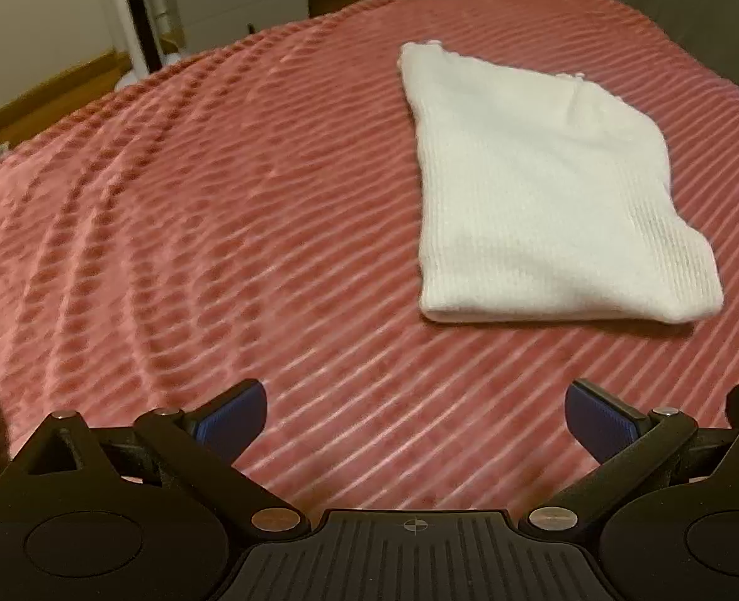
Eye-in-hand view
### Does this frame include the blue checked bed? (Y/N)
N.

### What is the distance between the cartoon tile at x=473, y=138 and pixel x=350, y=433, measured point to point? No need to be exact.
I can't find the cartoon tile in this picture.

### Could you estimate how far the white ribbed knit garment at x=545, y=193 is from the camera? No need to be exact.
About 11 inches.

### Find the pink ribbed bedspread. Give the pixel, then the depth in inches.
x=192, y=244, 12 inches

